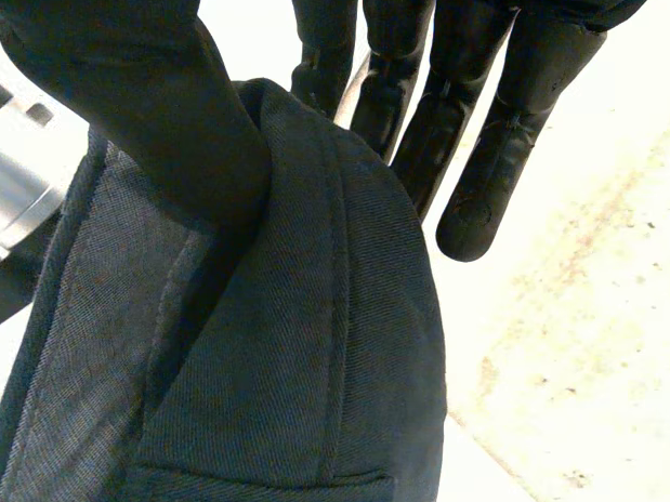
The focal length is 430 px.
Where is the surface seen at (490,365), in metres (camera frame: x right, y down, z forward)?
(0.259, 0.190, 0.709)

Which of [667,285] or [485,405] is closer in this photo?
[667,285]

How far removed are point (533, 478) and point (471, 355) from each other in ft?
0.66

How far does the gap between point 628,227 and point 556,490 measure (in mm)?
402

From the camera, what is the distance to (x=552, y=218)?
68.3 cm

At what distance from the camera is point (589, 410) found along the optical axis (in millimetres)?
618

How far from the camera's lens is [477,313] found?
732 millimetres

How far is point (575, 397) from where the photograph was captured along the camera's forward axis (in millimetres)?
630

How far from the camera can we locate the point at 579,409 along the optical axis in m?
0.62

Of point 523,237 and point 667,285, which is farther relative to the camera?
point 523,237

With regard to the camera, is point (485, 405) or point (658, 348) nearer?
point (658, 348)

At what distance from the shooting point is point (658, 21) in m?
0.63

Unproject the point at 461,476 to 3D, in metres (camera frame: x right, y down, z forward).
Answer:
(0.178, 0.318, 0.598)

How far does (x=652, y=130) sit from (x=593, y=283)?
24.0 cm

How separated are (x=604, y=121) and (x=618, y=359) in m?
0.36

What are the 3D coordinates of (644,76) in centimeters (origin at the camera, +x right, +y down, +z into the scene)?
(46.6, -26.3, 63.5)

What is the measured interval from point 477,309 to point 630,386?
23.6 cm

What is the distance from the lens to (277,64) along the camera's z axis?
83.0cm

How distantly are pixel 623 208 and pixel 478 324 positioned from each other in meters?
0.28

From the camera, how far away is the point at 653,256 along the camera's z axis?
23.55 inches

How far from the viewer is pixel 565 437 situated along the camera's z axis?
24.82 inches
